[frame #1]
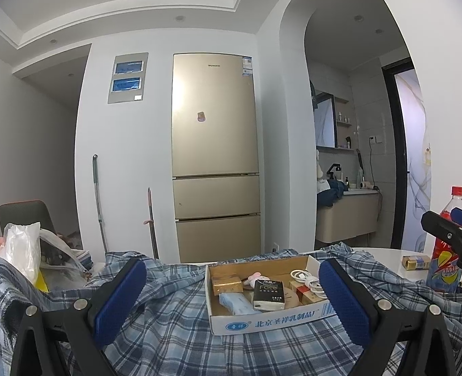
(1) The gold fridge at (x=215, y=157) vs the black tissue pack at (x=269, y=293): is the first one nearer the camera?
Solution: no
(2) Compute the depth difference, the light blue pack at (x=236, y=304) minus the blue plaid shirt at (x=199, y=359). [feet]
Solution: around 0.3 feet
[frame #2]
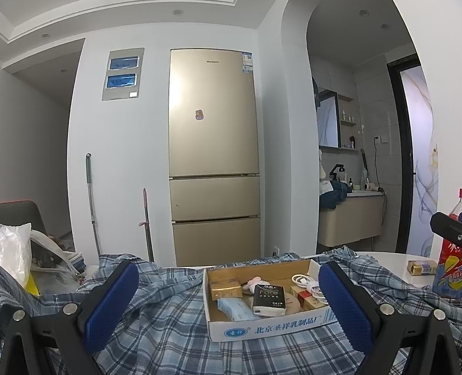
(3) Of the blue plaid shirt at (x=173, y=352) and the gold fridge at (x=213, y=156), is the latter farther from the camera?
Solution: yes
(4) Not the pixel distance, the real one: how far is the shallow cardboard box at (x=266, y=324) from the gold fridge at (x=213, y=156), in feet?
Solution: around 3.4 feet
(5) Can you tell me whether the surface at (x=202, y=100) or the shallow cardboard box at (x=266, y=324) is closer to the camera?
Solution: the shallow cardboard box at (x=266, y=324)
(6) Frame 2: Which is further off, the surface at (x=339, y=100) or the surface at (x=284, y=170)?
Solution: the surface at (x=339, y=100)
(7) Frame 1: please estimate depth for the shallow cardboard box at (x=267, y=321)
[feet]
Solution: around 0.8 feet
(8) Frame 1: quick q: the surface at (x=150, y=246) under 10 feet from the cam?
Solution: yes
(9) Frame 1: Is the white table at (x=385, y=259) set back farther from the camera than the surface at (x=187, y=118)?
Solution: no
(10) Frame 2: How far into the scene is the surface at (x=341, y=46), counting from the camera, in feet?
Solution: around 5.5 feet
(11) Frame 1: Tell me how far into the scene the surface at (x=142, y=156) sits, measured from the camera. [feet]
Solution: around 5.1 feet
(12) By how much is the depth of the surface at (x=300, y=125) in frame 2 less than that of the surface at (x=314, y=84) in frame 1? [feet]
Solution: 1.6 feet
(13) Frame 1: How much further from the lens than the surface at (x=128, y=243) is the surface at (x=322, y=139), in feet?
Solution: around 1.6 feet
